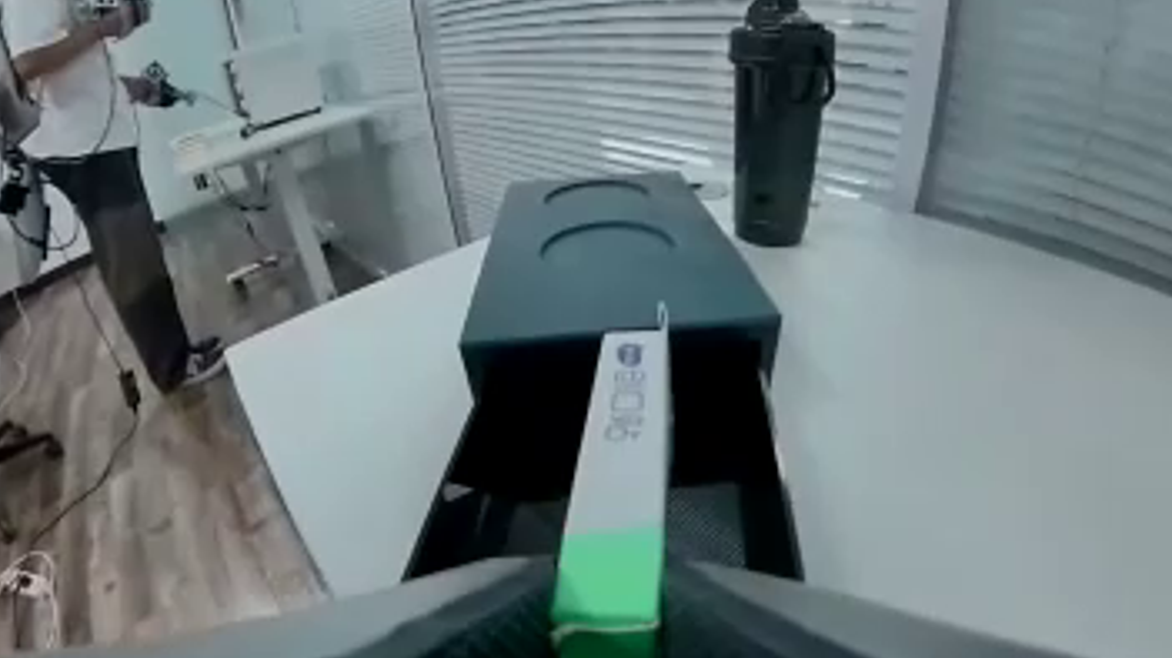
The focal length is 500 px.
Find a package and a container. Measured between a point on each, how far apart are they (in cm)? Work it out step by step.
Package: pixel (619, 475), depth ≈ 12.0 cm
Container: pixel (606, 258), depth ≈ 28.8 cm
Difference across the image ≈ 7.2 cm
Depth difference = 28.8 − 12.0 = 16.8 cm
Total distance = √(difference across the image² + depth difference²) = √(7.2² + 16.8²) = 18.3 cm
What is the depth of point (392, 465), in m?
0.253
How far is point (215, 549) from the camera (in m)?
1.028
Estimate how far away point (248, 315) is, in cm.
201.0
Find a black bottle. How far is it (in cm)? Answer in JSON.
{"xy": [772, 125], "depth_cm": 38.4}
